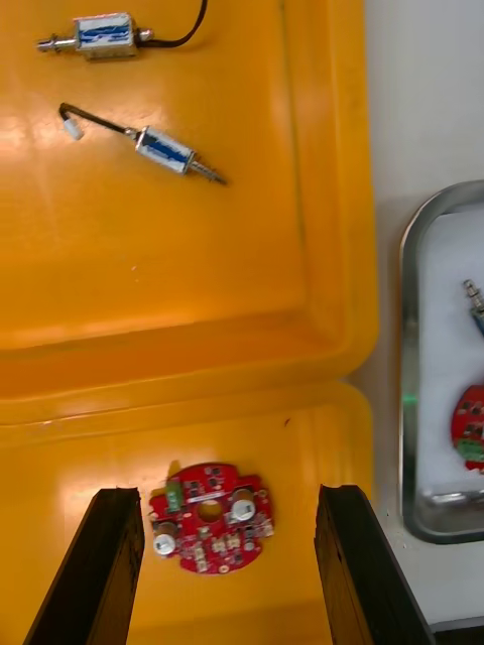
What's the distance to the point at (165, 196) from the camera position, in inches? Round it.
It's roughly 9 inches from the lens.
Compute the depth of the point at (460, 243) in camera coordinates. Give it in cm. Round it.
The depth is 25 centimetres.
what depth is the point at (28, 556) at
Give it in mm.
The camera is 311 millimetres from the point at (28, 556).
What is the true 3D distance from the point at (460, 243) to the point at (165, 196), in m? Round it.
Somewhere around 0.19 metres.
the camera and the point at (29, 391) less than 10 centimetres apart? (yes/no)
No.
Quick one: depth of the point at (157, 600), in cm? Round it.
Its depth is about 33 centimetres.
